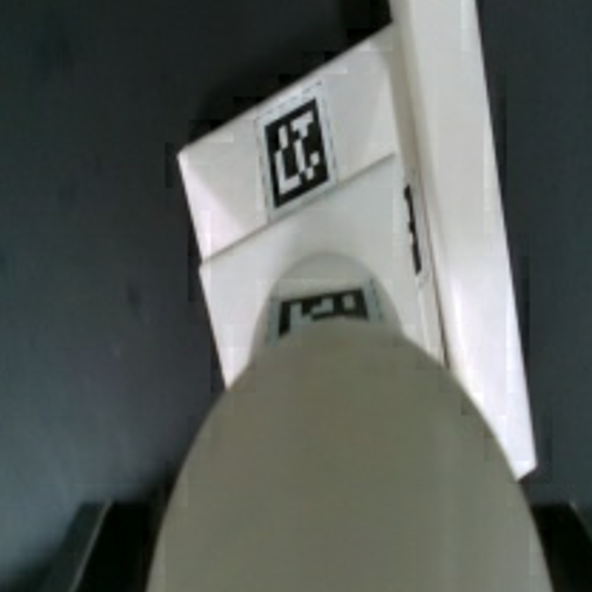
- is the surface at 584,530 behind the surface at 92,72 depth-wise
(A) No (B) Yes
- (A) No
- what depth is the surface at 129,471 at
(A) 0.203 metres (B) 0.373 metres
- (A) 0.203 metres
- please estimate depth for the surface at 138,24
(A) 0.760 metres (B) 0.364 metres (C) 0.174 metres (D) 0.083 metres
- (C) 0.174 metres
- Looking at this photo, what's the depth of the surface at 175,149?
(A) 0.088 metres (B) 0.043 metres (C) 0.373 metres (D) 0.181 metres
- (D) 0.181 metres
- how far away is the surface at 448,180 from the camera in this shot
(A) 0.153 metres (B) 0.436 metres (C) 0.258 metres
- (A) 0.153 metres
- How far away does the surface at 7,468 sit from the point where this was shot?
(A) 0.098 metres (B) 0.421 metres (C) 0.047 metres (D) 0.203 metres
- (D) 0.203 metres
